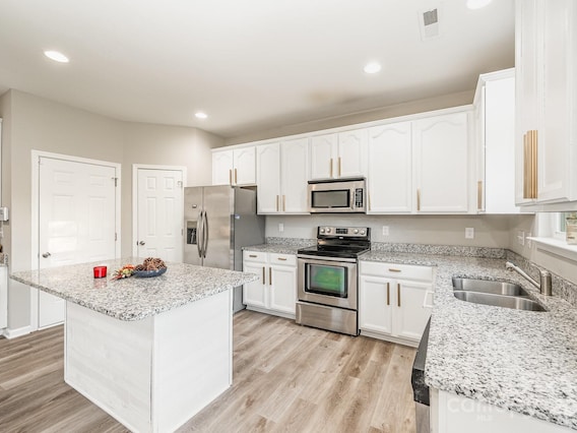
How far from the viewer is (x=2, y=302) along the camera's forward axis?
3167 millimetres

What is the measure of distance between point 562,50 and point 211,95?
307 centimetres

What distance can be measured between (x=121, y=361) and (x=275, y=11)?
2.50 metres

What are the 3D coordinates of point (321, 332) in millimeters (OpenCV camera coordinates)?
(378, 1311, 3073)

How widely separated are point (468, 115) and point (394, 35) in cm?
116

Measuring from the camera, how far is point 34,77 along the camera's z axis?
2864mm

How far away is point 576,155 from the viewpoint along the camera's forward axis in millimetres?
696

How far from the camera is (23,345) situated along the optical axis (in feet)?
9.73

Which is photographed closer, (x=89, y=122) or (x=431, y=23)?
(x=431, y=23)

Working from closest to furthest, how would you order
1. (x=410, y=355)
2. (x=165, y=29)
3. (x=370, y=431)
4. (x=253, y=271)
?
(x=370, y=431), (x=165, y=29), (x=410, y=355), (x=253, y=271)

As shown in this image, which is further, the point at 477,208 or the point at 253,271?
the point at 253,271

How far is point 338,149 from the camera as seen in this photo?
3.31m

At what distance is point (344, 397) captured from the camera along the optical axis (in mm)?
1987

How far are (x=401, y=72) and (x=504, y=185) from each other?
1.39 meters

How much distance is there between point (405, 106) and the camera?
3259 millimetres

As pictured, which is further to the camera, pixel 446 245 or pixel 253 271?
pixel 253 271

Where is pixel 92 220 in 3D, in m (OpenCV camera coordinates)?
(-2.61, 0.05, 3.81)

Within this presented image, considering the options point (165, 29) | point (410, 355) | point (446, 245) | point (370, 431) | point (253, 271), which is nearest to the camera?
point (370, 431)

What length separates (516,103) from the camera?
1.16 metres

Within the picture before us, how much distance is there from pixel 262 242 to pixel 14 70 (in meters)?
3.20

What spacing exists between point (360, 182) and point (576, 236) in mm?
1935

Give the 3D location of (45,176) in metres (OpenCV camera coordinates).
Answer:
(-2.87, -0.48, 3.40)

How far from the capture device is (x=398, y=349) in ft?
8.75
